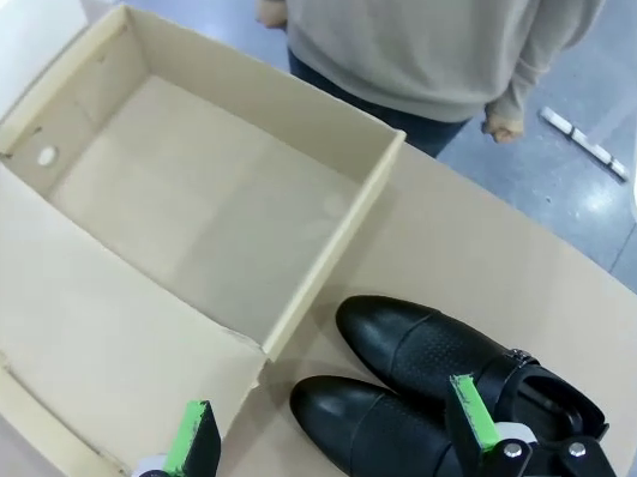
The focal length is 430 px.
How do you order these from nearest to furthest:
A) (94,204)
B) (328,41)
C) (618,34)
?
1. (94,204)
2. (328,41)
3. (618,34)

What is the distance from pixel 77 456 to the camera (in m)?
0.339

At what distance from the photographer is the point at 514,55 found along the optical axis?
530 millimetres

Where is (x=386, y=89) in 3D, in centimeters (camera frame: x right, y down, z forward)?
(9.6, -21.3, 59.2)

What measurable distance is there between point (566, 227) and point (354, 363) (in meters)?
1.388

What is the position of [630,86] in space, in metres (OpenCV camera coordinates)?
(1.579, -0.788, 1.727)

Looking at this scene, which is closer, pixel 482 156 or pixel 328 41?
pixel 328 41

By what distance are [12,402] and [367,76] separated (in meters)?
0.591

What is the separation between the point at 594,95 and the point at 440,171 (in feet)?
5.789

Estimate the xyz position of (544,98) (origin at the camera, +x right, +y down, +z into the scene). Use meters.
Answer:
(0.961, -0.606, 1.636)

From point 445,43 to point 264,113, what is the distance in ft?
0.817

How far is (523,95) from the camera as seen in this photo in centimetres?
61.7

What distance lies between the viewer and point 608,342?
41.8 centimetres

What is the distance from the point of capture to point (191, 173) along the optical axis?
45.7 cm

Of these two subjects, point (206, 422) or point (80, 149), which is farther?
point (80, 149)

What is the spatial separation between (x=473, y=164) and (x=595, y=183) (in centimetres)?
56.0

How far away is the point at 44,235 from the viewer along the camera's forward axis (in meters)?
0.317

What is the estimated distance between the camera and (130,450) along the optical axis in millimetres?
342

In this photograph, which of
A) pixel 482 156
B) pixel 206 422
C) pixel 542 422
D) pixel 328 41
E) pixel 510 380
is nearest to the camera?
pixel 206 422

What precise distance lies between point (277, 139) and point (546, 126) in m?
1.523

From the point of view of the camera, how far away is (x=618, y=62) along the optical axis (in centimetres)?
178.3

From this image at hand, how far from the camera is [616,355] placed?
1.355 feet
